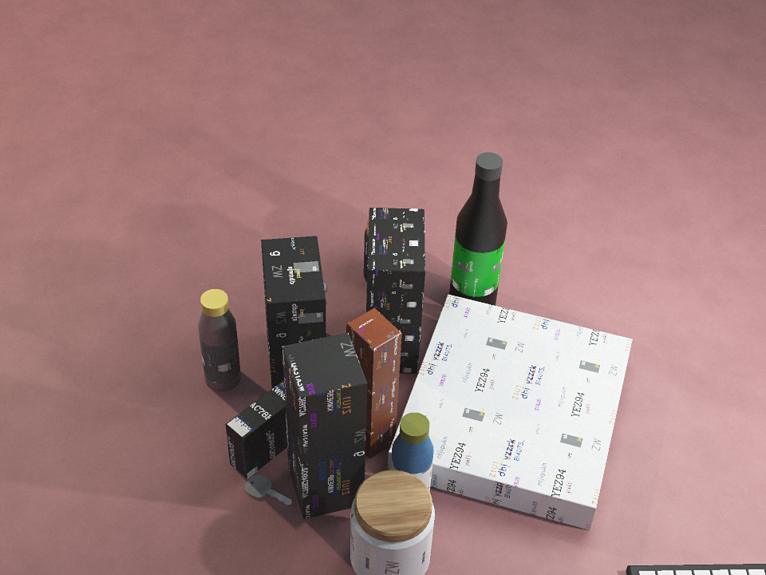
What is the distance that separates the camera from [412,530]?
112.2 centimetres

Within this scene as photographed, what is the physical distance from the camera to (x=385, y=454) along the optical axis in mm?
1312

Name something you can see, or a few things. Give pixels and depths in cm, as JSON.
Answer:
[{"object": "bottle", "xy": [480, 235], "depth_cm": 135.7}]

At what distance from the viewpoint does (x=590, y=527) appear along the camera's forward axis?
124.6 centimetres

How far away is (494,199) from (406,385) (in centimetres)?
24.3

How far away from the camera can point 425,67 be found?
1.823 meters

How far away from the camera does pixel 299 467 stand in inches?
47.01

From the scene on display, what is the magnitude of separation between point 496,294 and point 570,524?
32.4cm

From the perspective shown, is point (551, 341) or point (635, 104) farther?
point (635, 104)

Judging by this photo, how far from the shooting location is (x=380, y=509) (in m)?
1.137

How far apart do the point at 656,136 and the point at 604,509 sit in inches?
26.29

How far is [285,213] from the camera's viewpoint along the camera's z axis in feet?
5.190

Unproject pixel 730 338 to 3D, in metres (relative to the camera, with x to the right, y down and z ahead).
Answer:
(0.432, 0.063, 1.448)

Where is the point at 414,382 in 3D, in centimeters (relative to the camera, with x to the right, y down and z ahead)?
(3.7, 11.3, 138.4)

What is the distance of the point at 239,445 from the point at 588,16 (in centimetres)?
105.0

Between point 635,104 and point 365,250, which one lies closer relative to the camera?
point 365,250

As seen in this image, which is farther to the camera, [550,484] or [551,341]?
[551,341]

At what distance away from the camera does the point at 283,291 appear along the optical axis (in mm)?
1263
